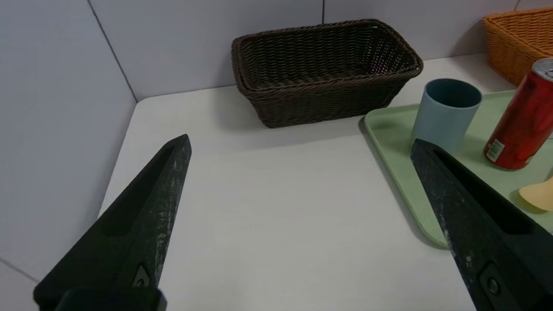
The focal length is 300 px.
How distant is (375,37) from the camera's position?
0.56 meters

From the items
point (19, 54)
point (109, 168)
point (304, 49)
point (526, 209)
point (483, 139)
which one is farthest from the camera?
point (304, 49)

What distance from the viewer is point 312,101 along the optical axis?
0.47 metres

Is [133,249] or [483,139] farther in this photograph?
[483,139]

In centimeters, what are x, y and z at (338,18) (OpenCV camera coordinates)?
(11.9, -26.3, 56.9)

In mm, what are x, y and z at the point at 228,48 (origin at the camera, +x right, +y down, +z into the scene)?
(-93, -209, 580)

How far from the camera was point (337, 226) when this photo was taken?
38.1 cm

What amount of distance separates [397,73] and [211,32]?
0.34 m

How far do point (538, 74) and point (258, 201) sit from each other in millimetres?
364

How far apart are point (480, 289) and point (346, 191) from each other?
341 mm

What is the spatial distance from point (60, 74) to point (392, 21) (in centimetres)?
57.8

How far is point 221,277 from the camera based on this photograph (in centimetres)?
34.6

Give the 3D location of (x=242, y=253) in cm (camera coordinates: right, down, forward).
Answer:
(-4.1, 12.0, 36.4)

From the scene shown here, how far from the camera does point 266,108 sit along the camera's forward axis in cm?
46.8

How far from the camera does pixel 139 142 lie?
1.733ft

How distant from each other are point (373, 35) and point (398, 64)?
10.5 centimetres

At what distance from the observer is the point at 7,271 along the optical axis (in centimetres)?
28.8

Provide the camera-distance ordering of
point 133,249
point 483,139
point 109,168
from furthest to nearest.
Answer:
point 109,168 → point 483,139 → point 133,249

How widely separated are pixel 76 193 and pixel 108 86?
0.21 metres

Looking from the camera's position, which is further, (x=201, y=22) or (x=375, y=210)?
(x=201, y=22)

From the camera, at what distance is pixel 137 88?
0.61m

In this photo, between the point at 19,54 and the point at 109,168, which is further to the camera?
the point at 109,168

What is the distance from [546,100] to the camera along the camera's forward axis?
337 mm
